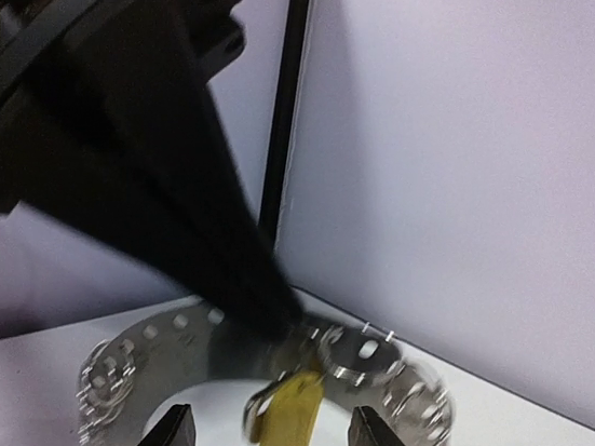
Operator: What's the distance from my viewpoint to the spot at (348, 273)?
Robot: 70.8 cm
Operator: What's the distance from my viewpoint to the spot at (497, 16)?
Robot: 48.2 cm
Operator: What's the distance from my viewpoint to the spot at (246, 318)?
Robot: 7.9 cm
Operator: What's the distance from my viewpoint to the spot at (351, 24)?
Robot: 66.7 cm
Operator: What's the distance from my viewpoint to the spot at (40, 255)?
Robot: 45.7 cm
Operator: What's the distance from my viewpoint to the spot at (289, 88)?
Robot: 78.6 cm
